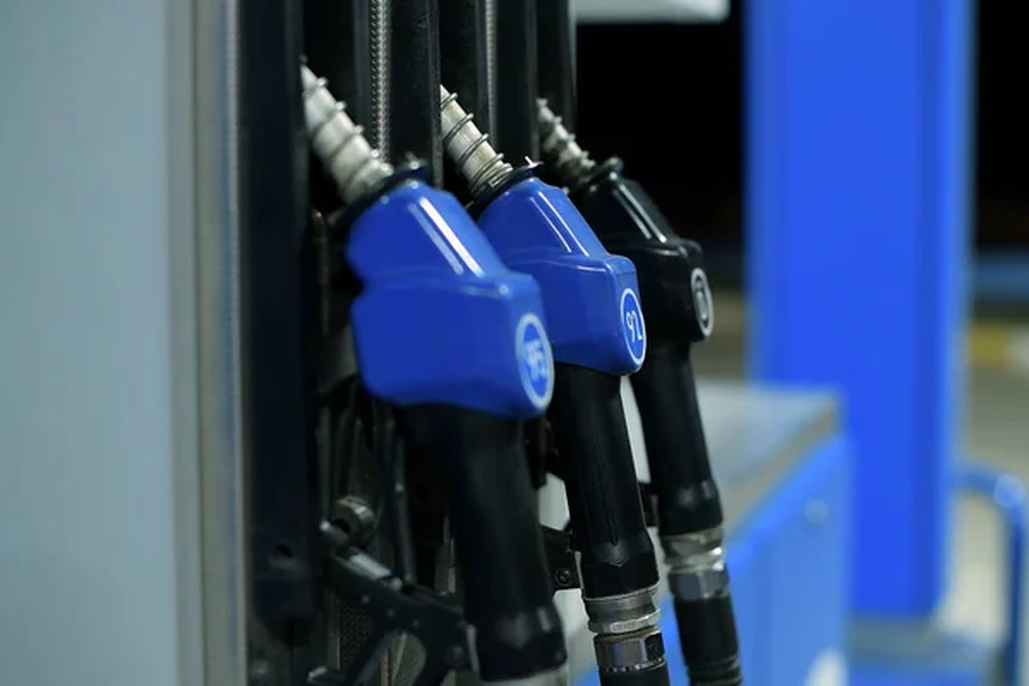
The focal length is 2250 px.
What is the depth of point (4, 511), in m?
1.36
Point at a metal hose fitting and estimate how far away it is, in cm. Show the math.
Location: (340, 141)
Edges: (300, 67), (367, 189)
Apparent span = sqrt((367 - 300)^2 + (189 - 67)^2) = 139 px
Physical span ≈ 7.9 cm
Distance from the camera = focal length * physical span / apparent span = 2250 * 7.9 / 139 = 127.9 cm
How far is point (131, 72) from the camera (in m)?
1.31
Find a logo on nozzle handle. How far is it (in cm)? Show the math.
Location: (535, 361)
Edges: (527, 314), (542, 409)
Apparent span = sqrt((542 - 527)^2 + (409 - 314)^2) = 96 px
Physical span ≈ 5.2 cm
Distance from the camera = focal length * physical span / apparent span = 2250 * 5.2 / 96 = 121.9 cm
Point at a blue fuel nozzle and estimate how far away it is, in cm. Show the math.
Location: (551, 254)
Edges: (441, 90), (637, 367)
Apparent span = sqrt((637 - 441)^2 + (367 - 90)^2) = 339 px
Physical span ≈ 20.4 cm
Distance from the camera = focal length * physical span / apparent span = 2250 * 20.4 / 339 = 135.4 cm
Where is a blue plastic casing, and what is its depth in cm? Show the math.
Location: (445, 311)
Edges: (371, 206), (522, 417)
Apparent span = sqrt((522 - 371)^2 + (417 - 206)^2) = 259 px
Physical span ≈ 14.0 cm
Distance from the camera = focal length * physical span / apparent span = 2250 * 14.0 / 259 = 121.6 cm
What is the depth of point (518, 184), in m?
1.38
